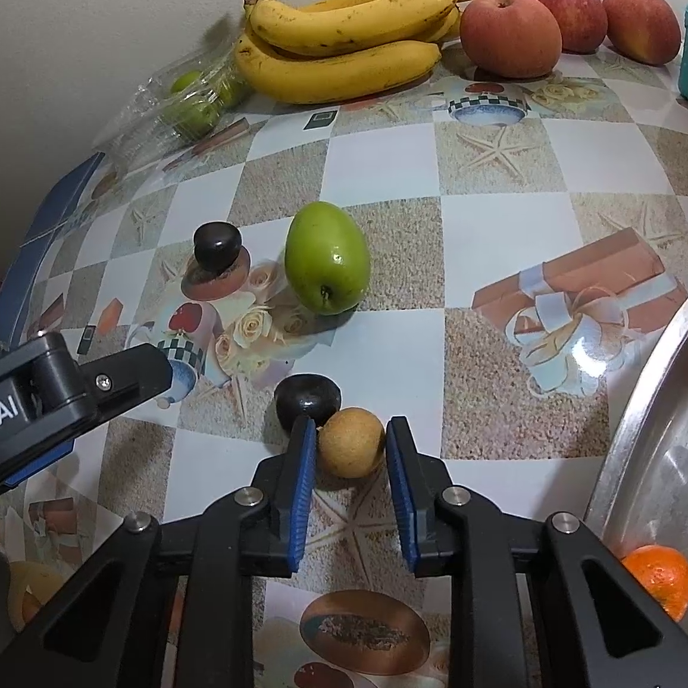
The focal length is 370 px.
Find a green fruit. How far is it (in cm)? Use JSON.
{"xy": [327, 259], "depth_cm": 13.9}
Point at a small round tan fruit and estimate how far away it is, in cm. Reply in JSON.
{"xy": [353, 434], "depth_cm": 12.1}
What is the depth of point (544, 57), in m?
0.159
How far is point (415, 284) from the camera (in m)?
0.158
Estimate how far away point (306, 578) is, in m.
0.125
